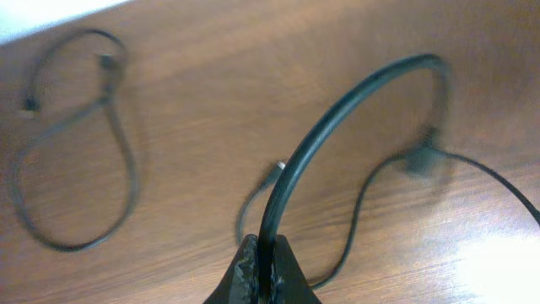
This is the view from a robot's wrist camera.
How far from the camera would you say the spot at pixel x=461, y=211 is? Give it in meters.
0.313 m
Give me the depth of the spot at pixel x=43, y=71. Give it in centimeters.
41.4 cm
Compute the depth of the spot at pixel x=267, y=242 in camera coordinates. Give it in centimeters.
8.4 cm
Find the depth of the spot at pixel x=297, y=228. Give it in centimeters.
33.3 cm
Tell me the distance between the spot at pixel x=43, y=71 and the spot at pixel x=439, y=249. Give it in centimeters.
59.8 cm
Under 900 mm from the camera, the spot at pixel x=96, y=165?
Yes
